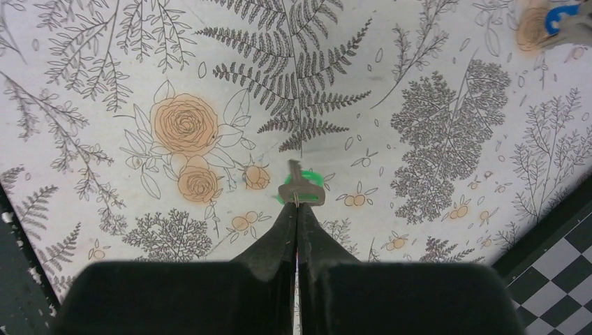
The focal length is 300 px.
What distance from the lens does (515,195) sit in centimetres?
25.8

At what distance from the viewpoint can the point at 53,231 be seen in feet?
0.657

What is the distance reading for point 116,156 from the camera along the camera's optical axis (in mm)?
188

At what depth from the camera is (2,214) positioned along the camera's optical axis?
0.622 feet

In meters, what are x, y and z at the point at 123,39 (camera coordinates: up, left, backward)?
(0.072, 0.095, -0.163)

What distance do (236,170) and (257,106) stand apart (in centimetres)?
4.6

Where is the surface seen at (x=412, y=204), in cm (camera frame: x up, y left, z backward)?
(-2.7, -9.1, -24.2)

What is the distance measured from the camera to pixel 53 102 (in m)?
0.169

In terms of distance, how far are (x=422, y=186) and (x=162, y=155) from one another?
0.626ft

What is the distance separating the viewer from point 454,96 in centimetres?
21.0

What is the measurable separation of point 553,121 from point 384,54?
15.6 cm

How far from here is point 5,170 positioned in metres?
0.180

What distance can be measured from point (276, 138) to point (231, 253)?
0.098 meters

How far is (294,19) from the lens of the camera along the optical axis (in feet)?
0.569

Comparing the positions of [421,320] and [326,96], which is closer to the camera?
[421,320]

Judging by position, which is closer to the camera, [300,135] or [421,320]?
[421,320]

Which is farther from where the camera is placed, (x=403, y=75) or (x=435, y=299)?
(x=403, y=75)
